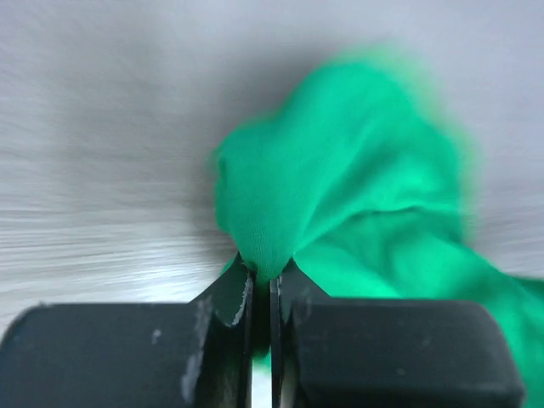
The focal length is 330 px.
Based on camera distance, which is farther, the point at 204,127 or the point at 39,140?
the point at 204,127

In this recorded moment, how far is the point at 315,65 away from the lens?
0.280 m

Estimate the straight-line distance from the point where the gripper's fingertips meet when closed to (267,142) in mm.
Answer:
118

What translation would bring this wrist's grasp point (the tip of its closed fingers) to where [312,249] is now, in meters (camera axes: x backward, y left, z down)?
(-0.135, -0.037, 0.019)

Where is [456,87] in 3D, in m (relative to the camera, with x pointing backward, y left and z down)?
(-0.346, -0.192, -0.123)

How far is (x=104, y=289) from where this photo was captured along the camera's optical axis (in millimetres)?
237

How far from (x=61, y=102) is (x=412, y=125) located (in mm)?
291

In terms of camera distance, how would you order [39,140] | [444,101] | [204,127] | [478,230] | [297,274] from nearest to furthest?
1. [297,274]
2. [39,140]
3. [204,127]
4. [444,101]
5. [478,230]

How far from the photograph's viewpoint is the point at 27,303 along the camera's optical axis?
0.220m

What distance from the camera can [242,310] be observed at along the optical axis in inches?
2.95

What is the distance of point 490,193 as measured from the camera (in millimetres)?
388

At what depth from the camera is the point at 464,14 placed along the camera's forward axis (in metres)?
0.339

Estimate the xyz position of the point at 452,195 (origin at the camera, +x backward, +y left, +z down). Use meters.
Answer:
(-0.345, -0.187, -0.011)

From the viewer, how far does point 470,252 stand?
349 millimetres

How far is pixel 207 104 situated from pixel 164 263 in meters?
0.123

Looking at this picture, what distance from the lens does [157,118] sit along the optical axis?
0.237m

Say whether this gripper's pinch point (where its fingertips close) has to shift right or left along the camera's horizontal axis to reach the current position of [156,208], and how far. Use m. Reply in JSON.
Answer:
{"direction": "left", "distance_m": 0.082}

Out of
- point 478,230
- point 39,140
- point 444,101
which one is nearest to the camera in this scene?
point 39,140

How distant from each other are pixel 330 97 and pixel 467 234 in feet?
0.770

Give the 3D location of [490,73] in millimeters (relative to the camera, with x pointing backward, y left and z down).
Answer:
(-365, -241, -146)

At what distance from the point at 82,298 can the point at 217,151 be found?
14.2 cm

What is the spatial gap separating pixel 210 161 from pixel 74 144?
0.092 meters

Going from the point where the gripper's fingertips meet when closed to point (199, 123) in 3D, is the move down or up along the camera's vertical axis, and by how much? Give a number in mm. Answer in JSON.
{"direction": "up", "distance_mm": 80}

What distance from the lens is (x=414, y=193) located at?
32.0 centimetres

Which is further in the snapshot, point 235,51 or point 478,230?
point 478,230

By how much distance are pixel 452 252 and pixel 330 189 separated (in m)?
0.160
